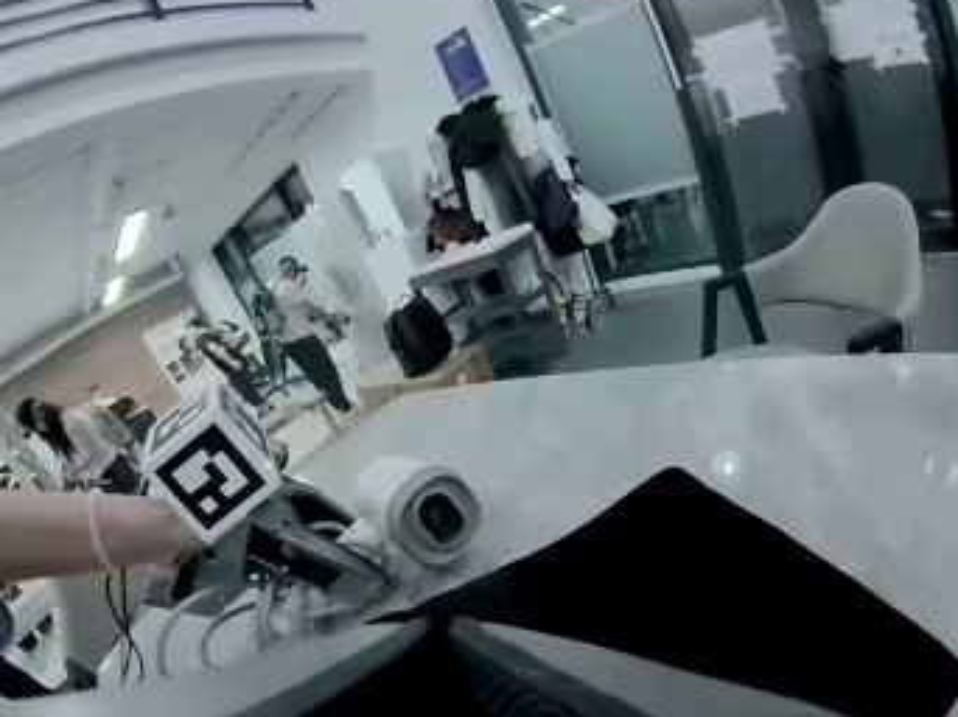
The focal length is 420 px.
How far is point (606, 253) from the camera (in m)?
3.016
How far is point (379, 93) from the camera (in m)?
2.814
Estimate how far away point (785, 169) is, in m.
1.909
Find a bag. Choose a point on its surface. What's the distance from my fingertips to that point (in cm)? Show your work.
Where the fingertips would meet: pixel (420, 617), depth ≈ 10.7 cm
Bag: pixel (421, 340), depth ≈ 224.5 cm
Ahead = object depth − fingertip depth = 224.5 − 10.7 = 213.8 cm
Right of the fingertips ≈ -12.7 cm
Down from the fingertips ≈ -47.4 cm
Distance = √(ahead² + right² + down²) = √(213.8² + (-12.7)² + (-47.4)²) = 219.4 cm
